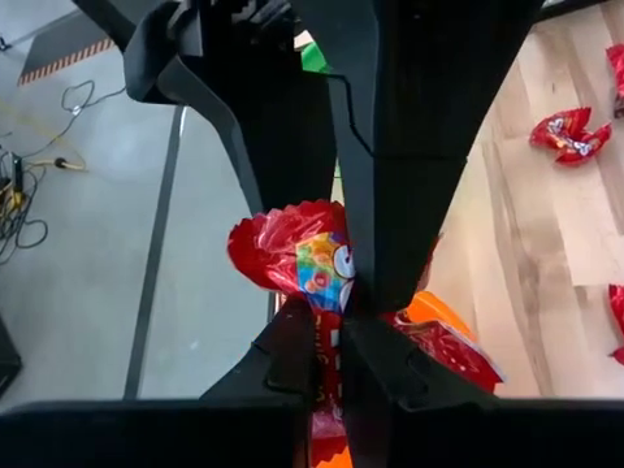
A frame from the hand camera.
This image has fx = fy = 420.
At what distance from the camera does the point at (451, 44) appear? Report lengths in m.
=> Close to 0.083 m.
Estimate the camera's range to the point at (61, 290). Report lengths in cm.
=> 198.5 cm from the camera.
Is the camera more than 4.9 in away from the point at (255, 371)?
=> nope
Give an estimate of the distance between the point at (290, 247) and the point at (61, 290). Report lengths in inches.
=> Roughly 89.1 in in a straight line.
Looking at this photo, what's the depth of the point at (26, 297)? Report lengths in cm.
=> The point at (26, 297) sits about 206.8 cm away.
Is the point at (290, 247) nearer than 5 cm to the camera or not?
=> nope
